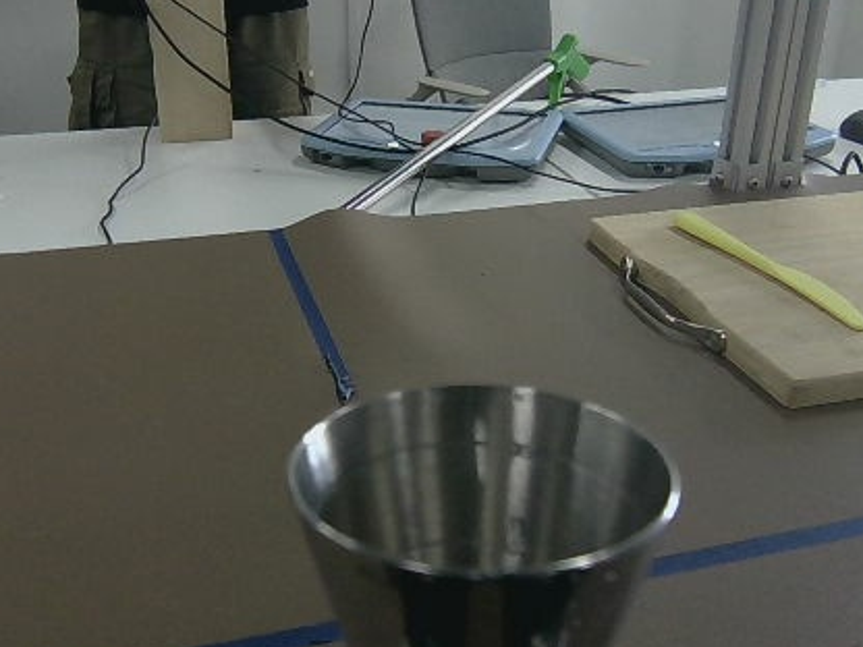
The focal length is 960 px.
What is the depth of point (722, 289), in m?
0.58
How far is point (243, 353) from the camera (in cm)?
54.0
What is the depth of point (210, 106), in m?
1.26
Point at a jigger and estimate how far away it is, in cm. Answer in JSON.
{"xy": [432, 575], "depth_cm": 17.0}
